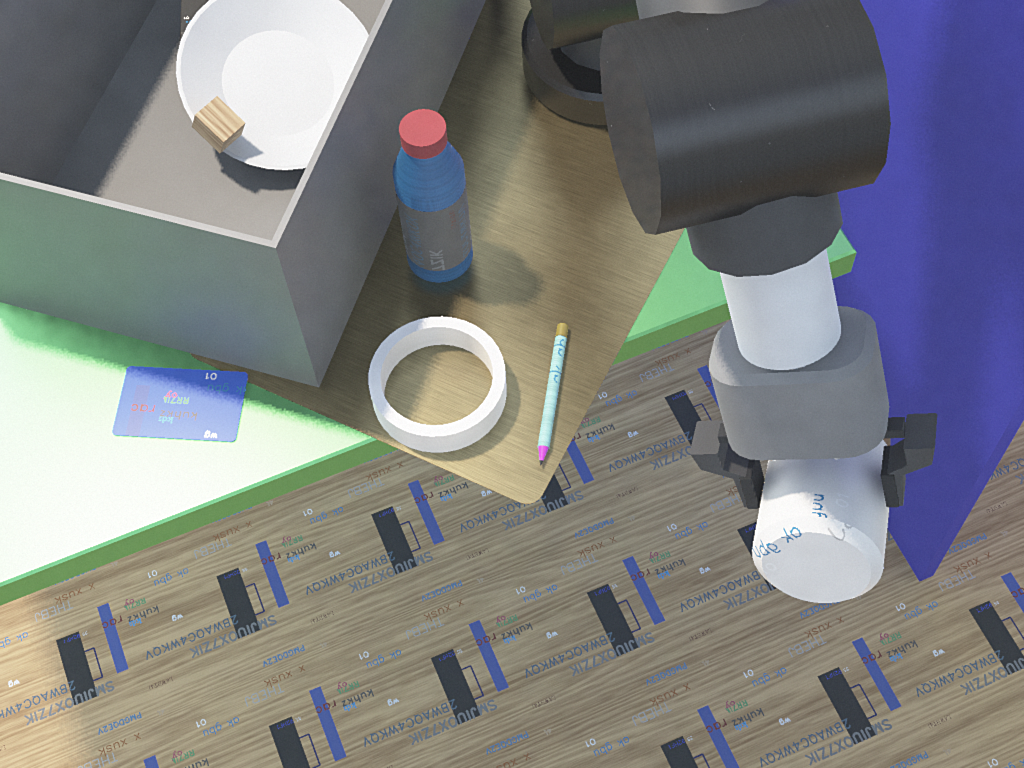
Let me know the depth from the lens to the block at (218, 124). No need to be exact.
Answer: 105cm or so.
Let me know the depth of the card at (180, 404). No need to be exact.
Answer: 101cm or so.
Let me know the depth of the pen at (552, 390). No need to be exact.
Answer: 100cm or so.
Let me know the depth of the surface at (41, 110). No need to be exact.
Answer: 106cm or so.
